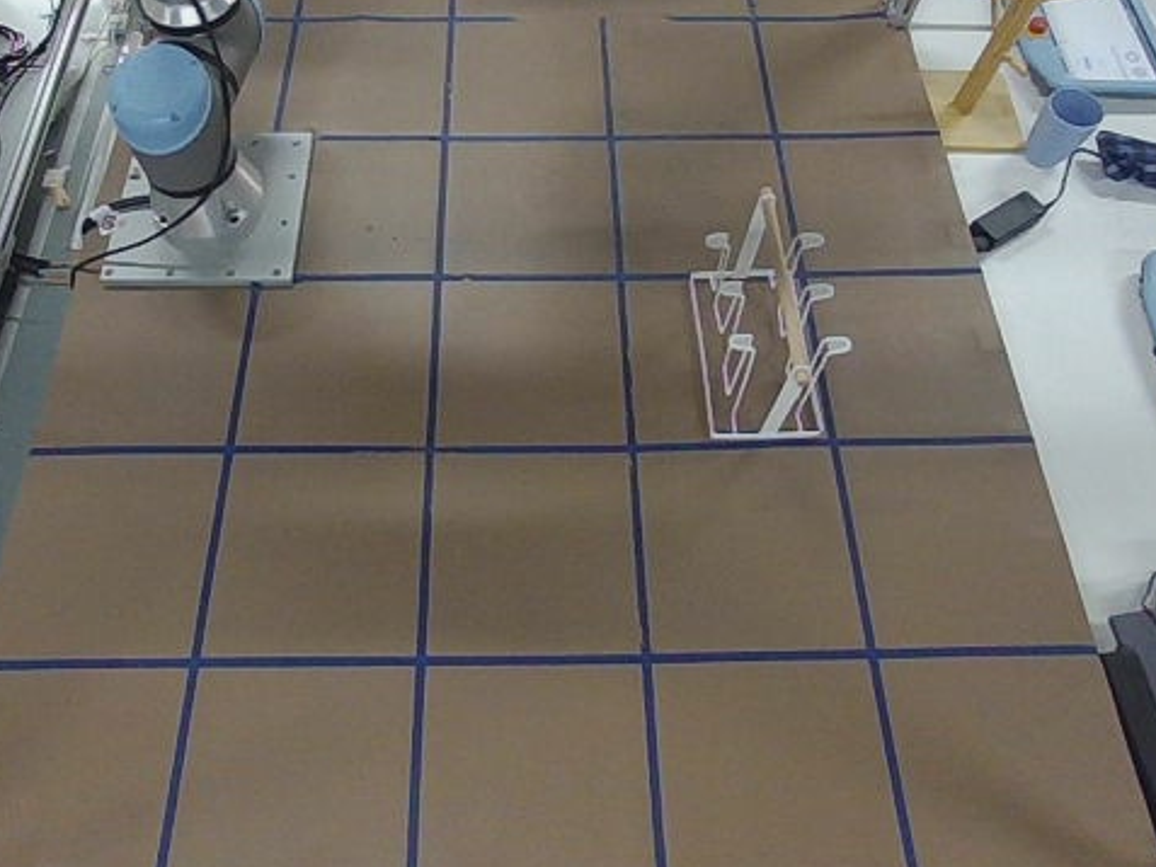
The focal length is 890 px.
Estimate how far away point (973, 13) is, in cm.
152.0
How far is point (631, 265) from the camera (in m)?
1.188
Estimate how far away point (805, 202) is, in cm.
123.6
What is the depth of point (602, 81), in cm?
135.1
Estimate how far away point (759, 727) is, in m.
0.911
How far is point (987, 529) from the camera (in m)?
1.004
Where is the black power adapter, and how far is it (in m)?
(1019, 211), 1.295 m
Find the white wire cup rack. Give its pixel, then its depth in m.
(759, 374), 1.105 m
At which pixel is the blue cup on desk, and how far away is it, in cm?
(1067, 117), 130.1 cm
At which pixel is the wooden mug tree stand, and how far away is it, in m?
(985, 105), 1.403 m
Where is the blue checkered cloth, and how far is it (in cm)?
(1125, 158), 131.9 cm
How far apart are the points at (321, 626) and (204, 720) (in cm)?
14.4
